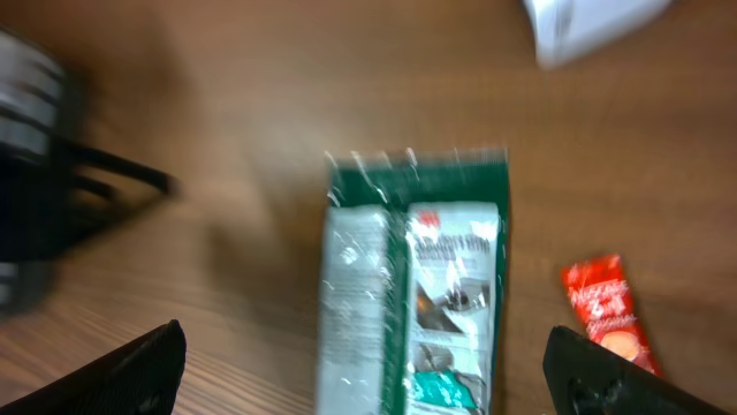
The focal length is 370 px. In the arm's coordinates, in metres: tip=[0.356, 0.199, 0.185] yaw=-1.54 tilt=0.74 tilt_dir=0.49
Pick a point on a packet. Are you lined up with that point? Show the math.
Packet: pixel (416, 236)
Where the gripper would land if lowered straight down: (461, 312)
Offset right in the image ~ -0.029 m
Offset up in the image ~ 0.052 m
Image right, in the arm's axes = (cos(yaw), sin(yaw)) = (cos(-1.54), sin(-1.54)) = (0.031, -1.000)
Image up, in the arm's axes = (-sin(yaw), cos(yaw)) = (1.000, 0.031)
Move = offset right * image right + offset up * image up = -0.029 * (0.031, -1.000) + 0.052 * (1.000, 0.031) = (0.051, 0.031) m
Target = tip + move = (0.356, 0.199) + (0.051, 0.031) = (0.407, 0.230) m
Distance to move = sqrt(0.051**2 + 0.031**2) = 0.060 m
Lined up (within 0.02 m)? 0.060 >= 0.02, so no
